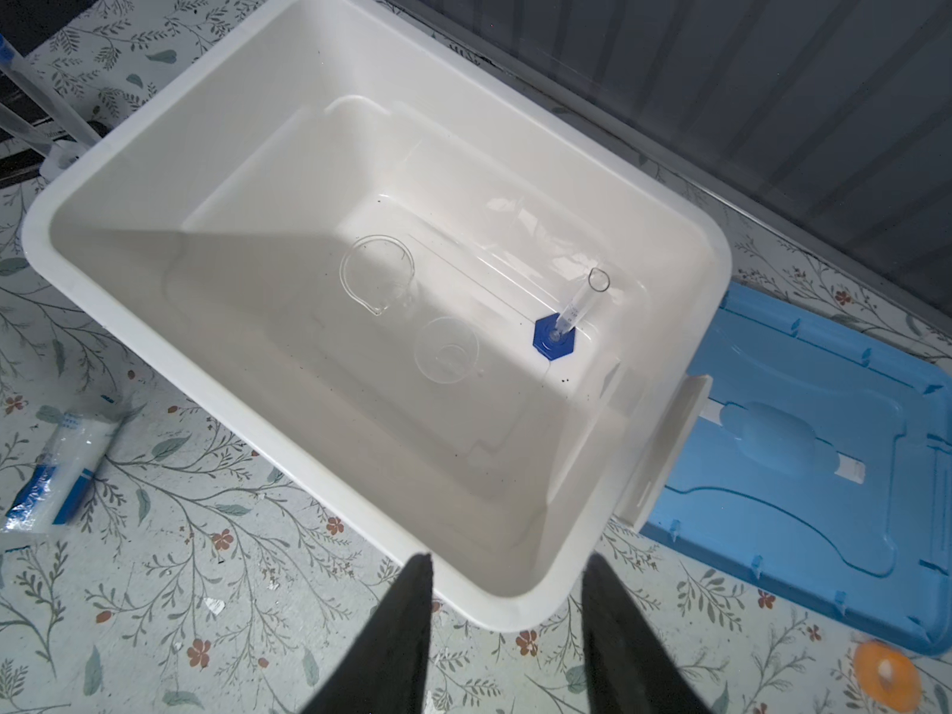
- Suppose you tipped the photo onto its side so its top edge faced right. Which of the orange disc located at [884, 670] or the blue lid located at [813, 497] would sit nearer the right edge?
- the blue lid
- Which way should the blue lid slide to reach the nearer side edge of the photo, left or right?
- right
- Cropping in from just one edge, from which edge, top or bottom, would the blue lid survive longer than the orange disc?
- bottom
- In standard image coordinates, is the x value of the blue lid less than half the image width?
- no
